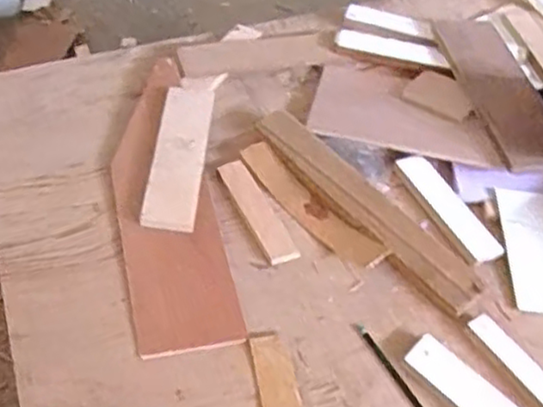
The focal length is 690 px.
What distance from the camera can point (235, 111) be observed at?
105.1 cm

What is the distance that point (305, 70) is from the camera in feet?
3.75

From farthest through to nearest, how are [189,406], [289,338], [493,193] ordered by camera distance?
[493,193] → [289,338] → [189,406]

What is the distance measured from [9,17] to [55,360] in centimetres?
178.6

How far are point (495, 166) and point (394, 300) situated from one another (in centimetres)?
27.1

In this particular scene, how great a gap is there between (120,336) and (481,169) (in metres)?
0.55

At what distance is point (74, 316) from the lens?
0.82 metres

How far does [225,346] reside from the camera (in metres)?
0.81

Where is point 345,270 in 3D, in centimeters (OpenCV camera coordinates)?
(9.2, 8.5, 90.0)

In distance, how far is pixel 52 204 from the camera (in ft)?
2.98

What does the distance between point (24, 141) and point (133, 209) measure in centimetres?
22.8

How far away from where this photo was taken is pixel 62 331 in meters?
0.81

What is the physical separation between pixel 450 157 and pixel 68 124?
0.56 m

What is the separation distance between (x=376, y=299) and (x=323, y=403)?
15.4 centimetres

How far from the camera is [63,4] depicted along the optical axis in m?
2.32

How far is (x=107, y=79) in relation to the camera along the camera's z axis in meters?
1.07

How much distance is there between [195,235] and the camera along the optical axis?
897 millimetres

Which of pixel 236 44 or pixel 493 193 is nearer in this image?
pixel 493 193

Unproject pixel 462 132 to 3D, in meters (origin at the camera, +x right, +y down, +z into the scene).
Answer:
(0.273, -0.103, 1.035)

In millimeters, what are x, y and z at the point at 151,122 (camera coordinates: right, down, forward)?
(-175, -119, 990)

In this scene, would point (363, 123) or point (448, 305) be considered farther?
point (363, 123)

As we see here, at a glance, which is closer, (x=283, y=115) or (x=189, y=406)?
(x=189, y=406)

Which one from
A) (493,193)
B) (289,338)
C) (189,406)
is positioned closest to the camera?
(189,406)
